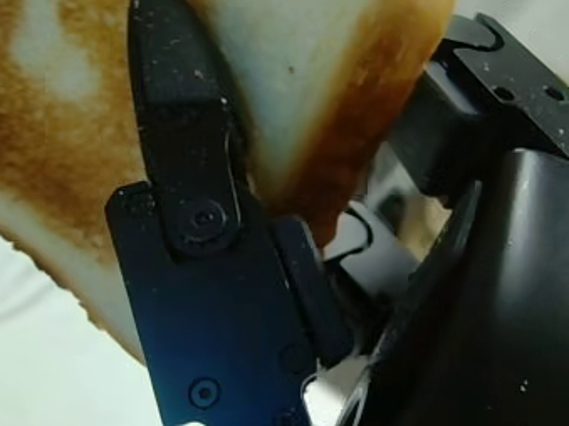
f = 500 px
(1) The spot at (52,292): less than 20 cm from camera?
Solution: no
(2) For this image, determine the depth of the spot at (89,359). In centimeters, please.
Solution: 43.0 cm from the camera.
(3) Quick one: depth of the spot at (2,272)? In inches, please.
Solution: The depth is 17.8 in.
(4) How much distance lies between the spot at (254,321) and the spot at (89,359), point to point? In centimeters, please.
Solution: Just about 40.5 cm.
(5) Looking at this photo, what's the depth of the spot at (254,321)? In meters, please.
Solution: Around 0.072 m.
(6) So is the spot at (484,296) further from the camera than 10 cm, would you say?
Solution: no
